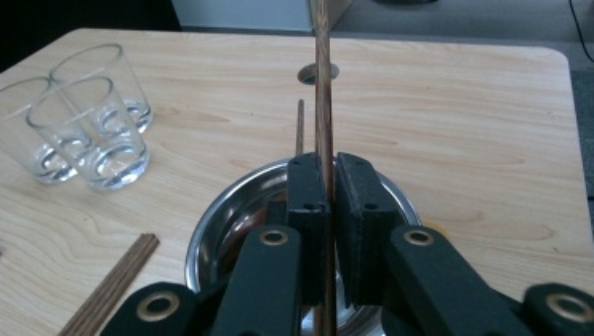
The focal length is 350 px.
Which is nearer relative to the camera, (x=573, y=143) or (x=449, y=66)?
(x=573, y=143)

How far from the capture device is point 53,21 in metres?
1.34

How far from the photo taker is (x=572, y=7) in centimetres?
149.9

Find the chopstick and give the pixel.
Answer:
(322, 64)

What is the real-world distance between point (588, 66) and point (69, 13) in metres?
1.98

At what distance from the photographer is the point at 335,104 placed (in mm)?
363

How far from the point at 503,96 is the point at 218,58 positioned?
35.2 centimetres

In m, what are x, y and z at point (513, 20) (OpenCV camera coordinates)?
(0.952, -0.653, 1.504)

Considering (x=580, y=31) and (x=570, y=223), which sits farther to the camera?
(x=580, y=31)

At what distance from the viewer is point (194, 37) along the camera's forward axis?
54.2cm

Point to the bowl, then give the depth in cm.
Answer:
[205,239], 21.5 cm

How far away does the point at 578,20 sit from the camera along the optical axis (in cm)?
142.5

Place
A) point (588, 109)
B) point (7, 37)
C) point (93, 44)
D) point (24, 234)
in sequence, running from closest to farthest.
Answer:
point (24, 234) < point (93, 44) < point (588, 109) < point (7, 37)

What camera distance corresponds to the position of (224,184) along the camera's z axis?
31.0cm

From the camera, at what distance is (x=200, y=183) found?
1.039ft

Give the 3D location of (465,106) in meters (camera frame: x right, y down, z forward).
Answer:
(0.158, -0.058, 0.326)

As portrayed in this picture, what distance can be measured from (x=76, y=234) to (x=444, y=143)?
328 mm

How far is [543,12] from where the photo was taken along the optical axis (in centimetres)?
151.0

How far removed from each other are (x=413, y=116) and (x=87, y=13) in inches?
62.30
